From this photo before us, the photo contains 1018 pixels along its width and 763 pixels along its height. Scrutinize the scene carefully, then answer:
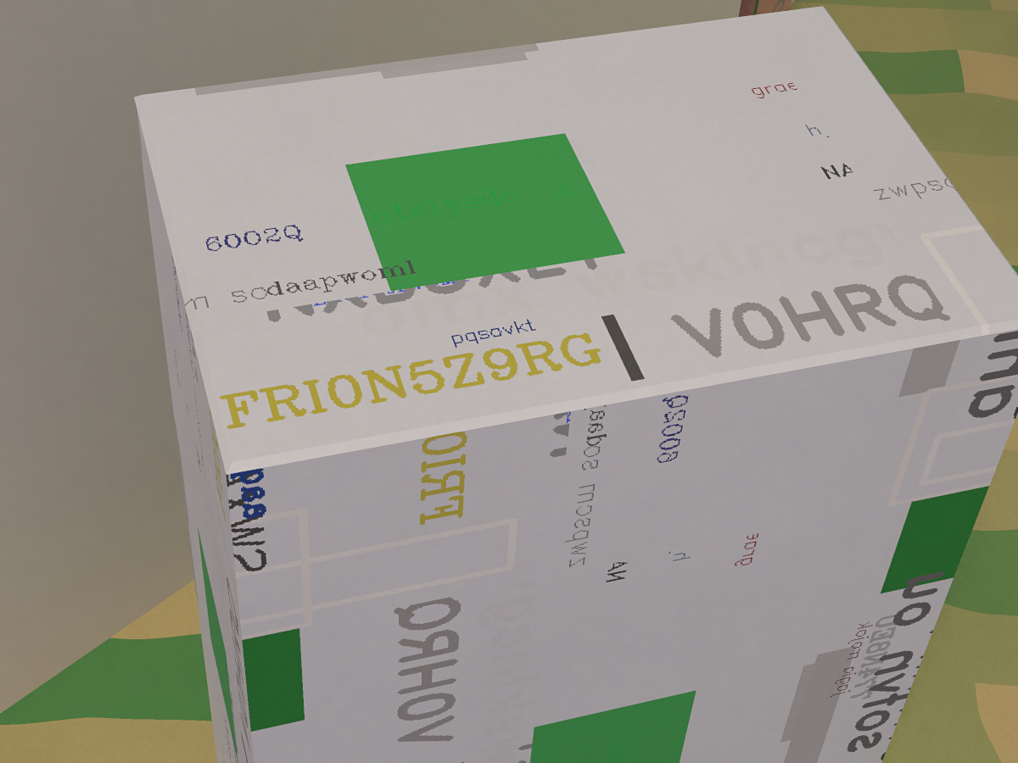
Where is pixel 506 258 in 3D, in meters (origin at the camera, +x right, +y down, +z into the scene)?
(0.000, -0.014, 0.195)

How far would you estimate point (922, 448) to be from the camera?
204 mm

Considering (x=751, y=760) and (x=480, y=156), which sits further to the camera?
(x=751, y=760)

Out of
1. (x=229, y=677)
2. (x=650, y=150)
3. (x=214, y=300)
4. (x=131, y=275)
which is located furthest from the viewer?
(x=131, y=275)

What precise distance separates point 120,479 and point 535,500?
15.0 cm

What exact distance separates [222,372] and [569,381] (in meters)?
0.036

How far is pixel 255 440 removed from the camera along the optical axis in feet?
0.571

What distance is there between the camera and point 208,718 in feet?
1.095

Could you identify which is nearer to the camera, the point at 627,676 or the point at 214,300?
the point at 214,300

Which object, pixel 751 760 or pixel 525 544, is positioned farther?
pixel 751 760

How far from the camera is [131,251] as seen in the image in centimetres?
28.8

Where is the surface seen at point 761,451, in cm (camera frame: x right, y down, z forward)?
(2.8, 0.8, 19.5)

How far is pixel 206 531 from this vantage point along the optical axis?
223mm

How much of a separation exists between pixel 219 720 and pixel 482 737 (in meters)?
0.076

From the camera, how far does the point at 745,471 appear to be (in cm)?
19.7

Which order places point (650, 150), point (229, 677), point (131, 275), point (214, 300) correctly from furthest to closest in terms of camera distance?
point (131, 275) > point (229, 677) > point (650, 150) > point (214, 300)

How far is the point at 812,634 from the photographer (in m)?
0.227

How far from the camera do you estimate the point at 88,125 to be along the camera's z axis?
0.869ft

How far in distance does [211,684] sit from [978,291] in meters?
0.150

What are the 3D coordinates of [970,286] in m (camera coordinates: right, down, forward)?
(0.052, -0.011, 0.196)

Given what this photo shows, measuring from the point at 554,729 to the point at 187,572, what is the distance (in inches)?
5.77

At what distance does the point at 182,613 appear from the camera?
350 mm
